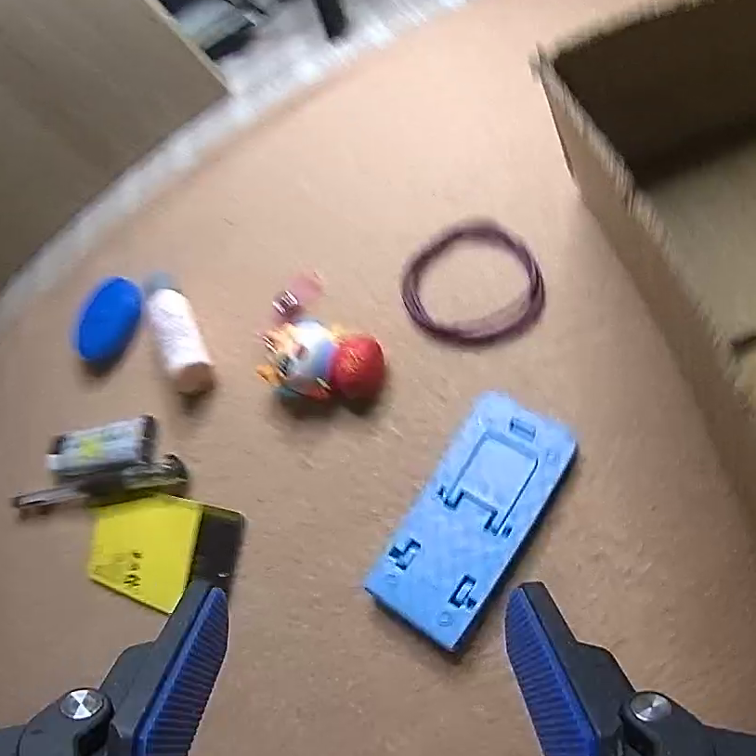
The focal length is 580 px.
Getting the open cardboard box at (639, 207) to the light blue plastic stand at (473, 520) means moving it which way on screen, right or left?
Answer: left
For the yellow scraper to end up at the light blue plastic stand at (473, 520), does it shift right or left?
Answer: right
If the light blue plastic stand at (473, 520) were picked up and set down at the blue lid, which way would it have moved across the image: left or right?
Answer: left
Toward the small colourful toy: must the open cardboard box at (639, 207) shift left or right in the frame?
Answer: left
